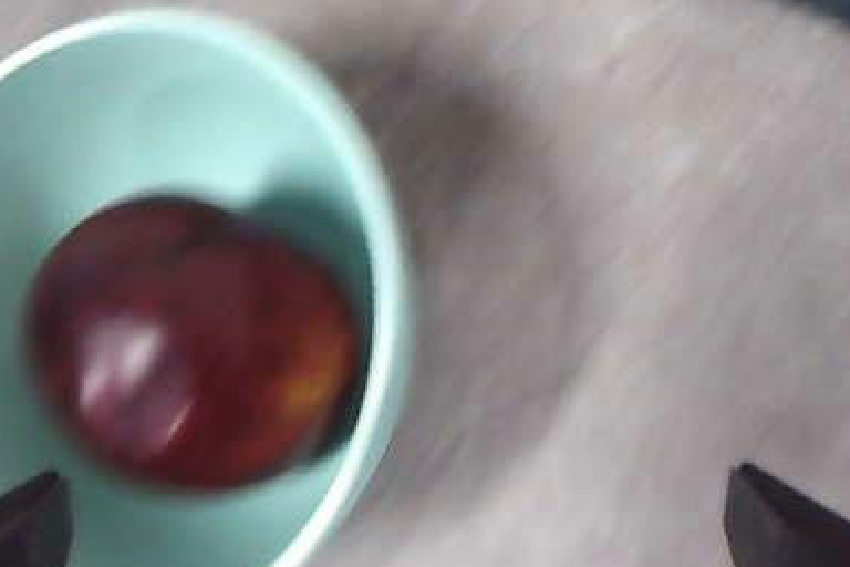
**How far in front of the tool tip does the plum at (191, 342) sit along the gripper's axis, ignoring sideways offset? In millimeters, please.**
Still 59 mm.

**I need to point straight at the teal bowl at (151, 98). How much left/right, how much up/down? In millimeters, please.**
Translate 54 mm left and 26 mm up.

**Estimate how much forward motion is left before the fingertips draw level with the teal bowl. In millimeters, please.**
111 mm from the fingertips.

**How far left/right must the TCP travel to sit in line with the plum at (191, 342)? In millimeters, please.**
38 mm left to line up with the plum at (191, 342).

